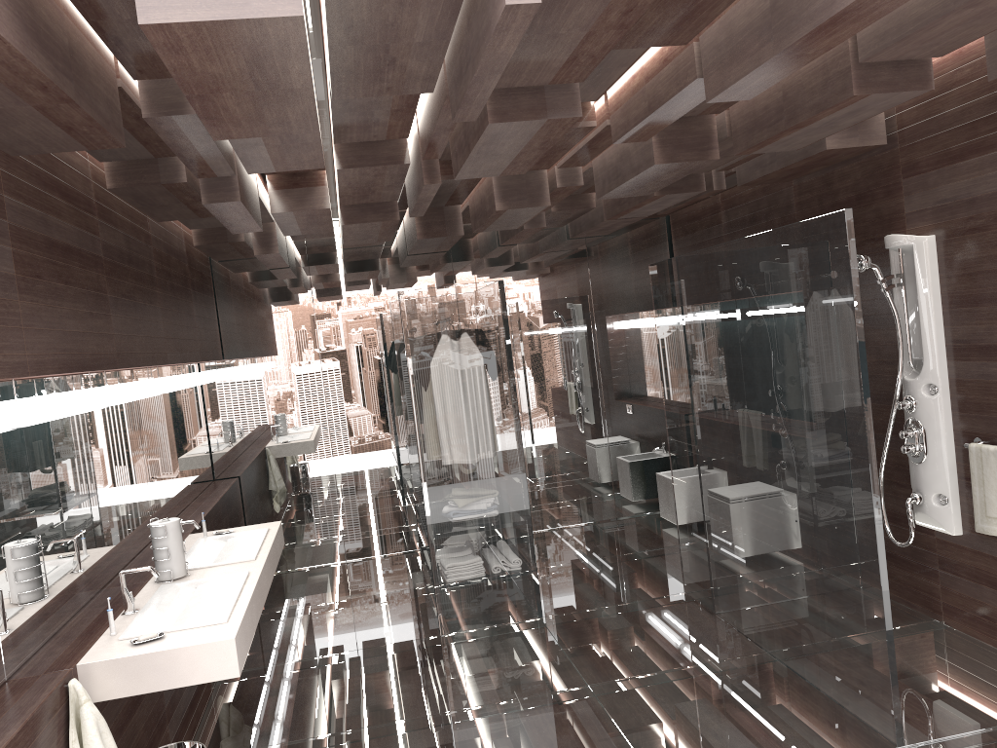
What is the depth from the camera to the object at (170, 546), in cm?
371.2
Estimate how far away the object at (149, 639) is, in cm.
288.8
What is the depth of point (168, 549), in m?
3.646
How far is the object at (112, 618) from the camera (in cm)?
299.8
